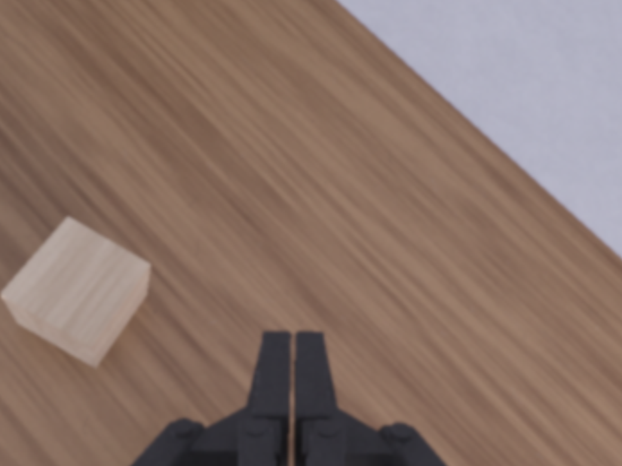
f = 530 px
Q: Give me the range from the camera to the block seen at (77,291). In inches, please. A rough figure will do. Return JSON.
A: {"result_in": 8}
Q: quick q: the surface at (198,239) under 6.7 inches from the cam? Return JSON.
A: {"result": false}
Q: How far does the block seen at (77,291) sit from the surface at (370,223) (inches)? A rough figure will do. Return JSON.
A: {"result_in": 6}
